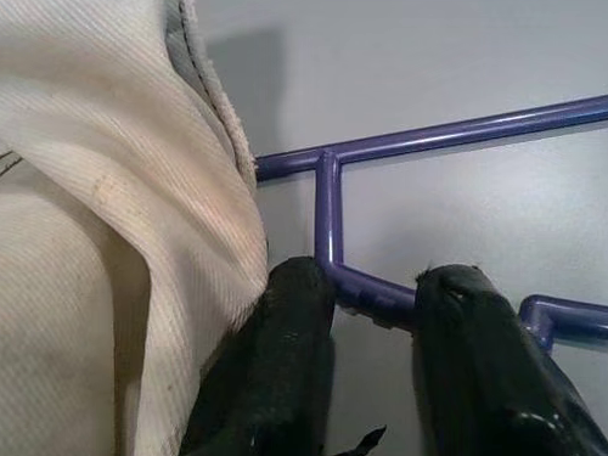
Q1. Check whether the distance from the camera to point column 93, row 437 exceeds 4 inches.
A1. No.

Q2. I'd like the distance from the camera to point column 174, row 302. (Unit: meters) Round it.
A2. ~0.07 meters.

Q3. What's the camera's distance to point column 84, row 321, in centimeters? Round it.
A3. ~7 centimeters.

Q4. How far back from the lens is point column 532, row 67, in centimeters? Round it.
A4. ~15 centimeters.

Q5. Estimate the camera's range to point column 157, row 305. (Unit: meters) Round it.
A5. ~0.07 meters.

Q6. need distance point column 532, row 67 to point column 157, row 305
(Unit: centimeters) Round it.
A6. ~13 centimeters.

